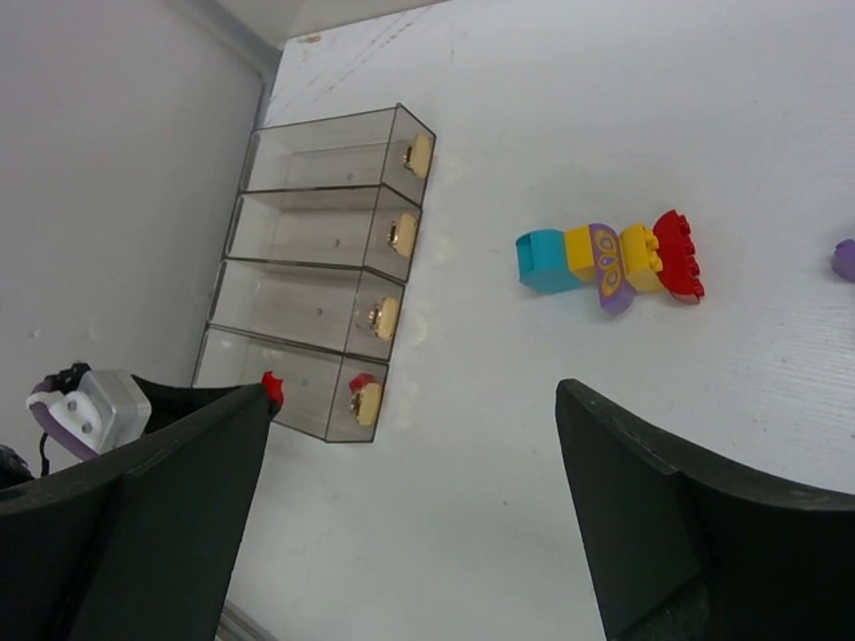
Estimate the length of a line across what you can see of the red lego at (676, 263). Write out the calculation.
True span ≈ 6.3 cm
Opposite edges: (666, 214), (685, 301)
Apparent span = √((685 − 666)² + (301 − 214)²) = 89 px
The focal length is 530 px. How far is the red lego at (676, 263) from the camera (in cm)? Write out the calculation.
Distance = focal length × true span ÷ apparent span = 530 × 6.3 ÷ 89 = 37.5 cm
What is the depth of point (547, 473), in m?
0.415
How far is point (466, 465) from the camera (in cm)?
45.5
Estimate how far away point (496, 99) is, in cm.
50.8
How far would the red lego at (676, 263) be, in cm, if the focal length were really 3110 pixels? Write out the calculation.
Distance = focal length × true span ÷ apparent span = 3110 × 6.3 ÷ 89 = 220.1 cm
